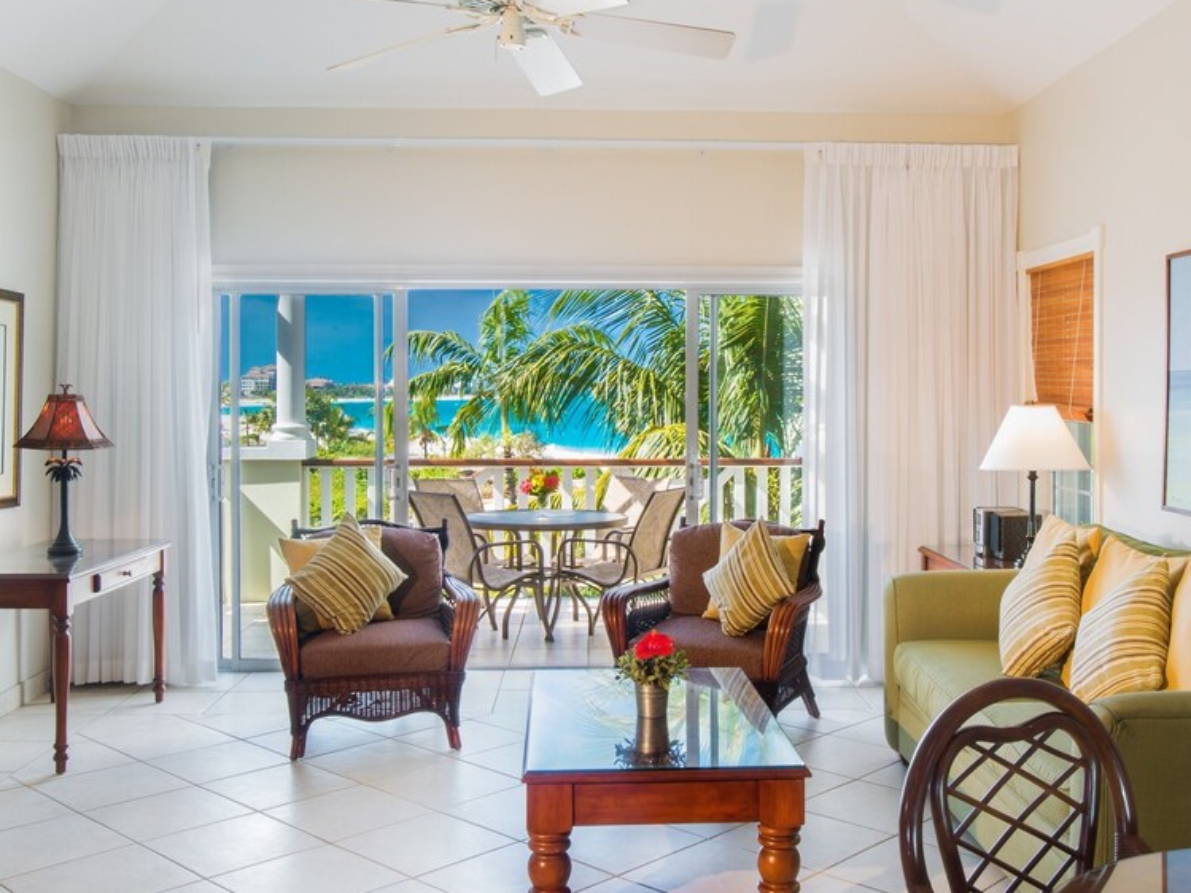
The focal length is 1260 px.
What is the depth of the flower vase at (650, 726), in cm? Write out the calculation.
Edge pixels: (652, 683), (652, 760)
Physical size: about 21.2 cm
Apparent size = 760 - 683 = 77 px
Depth = focal length * physical size / apparent size = 1260 * 21.2 / 77 = 346.9 cm
